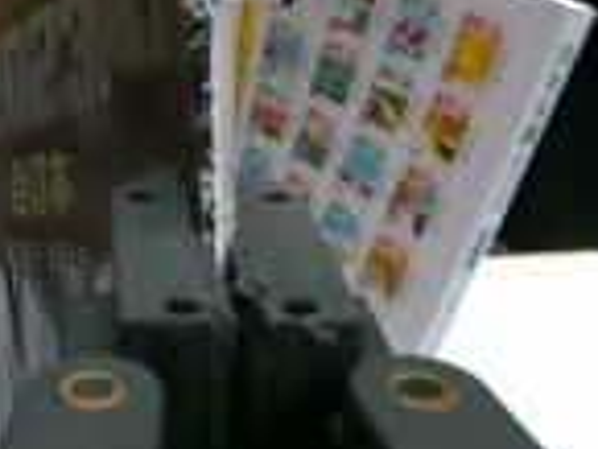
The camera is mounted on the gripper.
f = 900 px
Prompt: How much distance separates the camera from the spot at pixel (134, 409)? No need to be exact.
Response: 7 centimetres

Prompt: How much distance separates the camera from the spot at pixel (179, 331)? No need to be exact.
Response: 8 centimetres

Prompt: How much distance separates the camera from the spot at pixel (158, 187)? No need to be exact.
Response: 11 centimetres

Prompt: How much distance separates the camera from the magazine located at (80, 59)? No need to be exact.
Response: 15 centimetres

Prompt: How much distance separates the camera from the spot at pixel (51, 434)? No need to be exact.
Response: 6 centimetres

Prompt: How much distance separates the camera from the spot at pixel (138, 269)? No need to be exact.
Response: 9 centimetres

